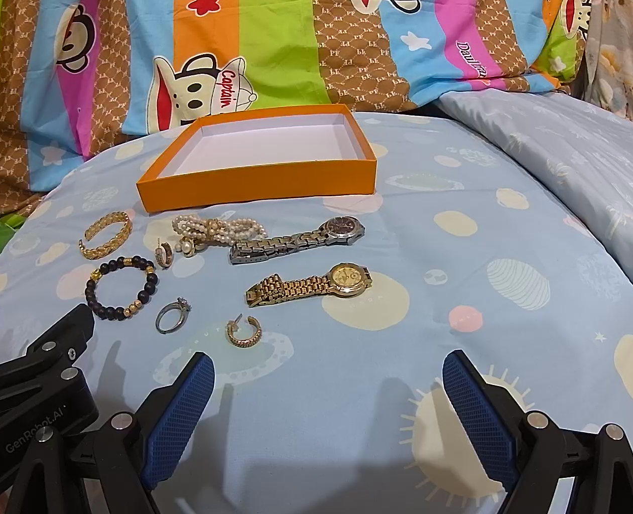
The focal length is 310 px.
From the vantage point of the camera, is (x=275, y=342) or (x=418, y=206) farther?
(x=418, y=206)

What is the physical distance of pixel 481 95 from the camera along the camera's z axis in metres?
0.455

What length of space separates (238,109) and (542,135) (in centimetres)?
49.8

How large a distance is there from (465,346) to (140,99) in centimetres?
66.3

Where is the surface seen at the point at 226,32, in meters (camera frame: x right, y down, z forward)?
(-0.178, -0.440, 0.474)

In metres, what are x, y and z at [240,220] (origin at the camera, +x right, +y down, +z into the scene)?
(-0.055, -0.027, 0.221)

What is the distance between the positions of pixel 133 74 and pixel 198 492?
0.697 meters

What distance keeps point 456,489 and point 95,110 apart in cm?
80.3

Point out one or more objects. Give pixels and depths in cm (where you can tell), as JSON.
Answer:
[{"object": "dark bead bracelet", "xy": [121, 288]}, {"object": "empty orange box", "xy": [258, 182], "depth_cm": 25.0}, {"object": "gold watch", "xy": [310, 283], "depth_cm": 18.1}, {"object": "pale blue duvet", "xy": [627, 187]}, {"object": "gold hoop earring", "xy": [243, 331]}, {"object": "silver ring", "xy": [172, 316]}]

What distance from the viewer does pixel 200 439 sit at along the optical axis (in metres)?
0.116

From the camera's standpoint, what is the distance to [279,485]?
0.330ft

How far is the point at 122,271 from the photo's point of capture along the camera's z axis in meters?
0.205

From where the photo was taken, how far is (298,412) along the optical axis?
4.96 inches

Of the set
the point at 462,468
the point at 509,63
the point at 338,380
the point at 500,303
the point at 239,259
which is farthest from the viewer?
the point at 509,63

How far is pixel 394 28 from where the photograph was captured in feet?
1.657

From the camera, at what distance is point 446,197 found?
0.840 ft

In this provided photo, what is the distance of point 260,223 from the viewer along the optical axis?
0.234m

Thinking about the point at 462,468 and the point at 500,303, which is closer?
the point at 462,468
